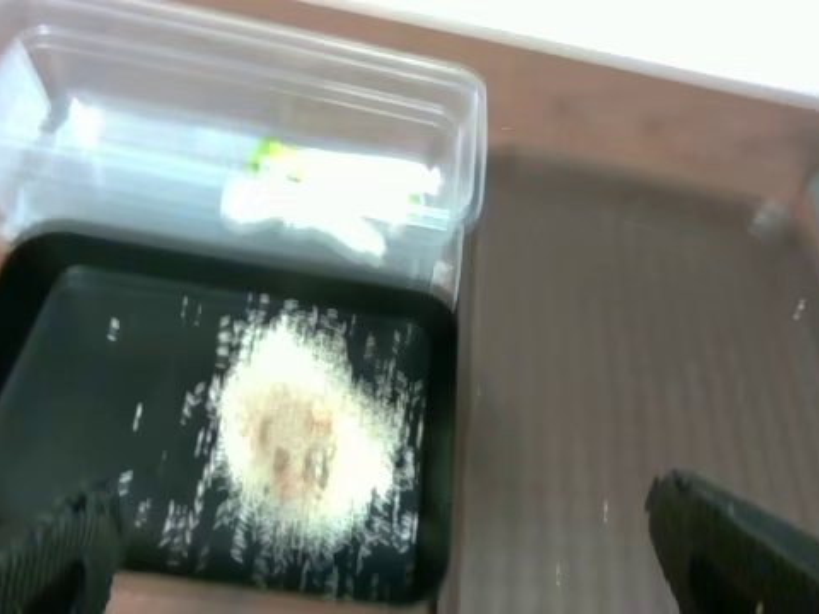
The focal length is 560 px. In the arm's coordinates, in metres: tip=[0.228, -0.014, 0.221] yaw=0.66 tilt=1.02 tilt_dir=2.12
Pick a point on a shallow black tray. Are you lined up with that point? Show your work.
Shallow black tray: at (24, 432)
Where the gripper would land, going straight down: (304, 599)
Offset right in the image ≈ -0.163 m
Offset up in the image ≈ 0.080 m
Image right, in the arm's axes = (cos(yaw), sin(yaw)) = (cos(0.66), sin(0.66)) = (0.790, 0.613)
Image up, in the arm's axes = (-sin(yaw), cos(yaw)) = (-0.613, 0.790)
Move = offset right × image right + offset up × image up = -0.163 × (0.790, 0.613) + 0.080 × (-0.613, 0.790) = (-0.178, -0.037) m
Target = tip + move = (0.228, -0.014) + (-0.178, -0.037) = (0.050, -0.051) m
Distance to move = √((-0.178)² + (-0.037)²) = 0.182 m
Lined up (within 0.02 m)? 0.182 ≥ 0.02, so no
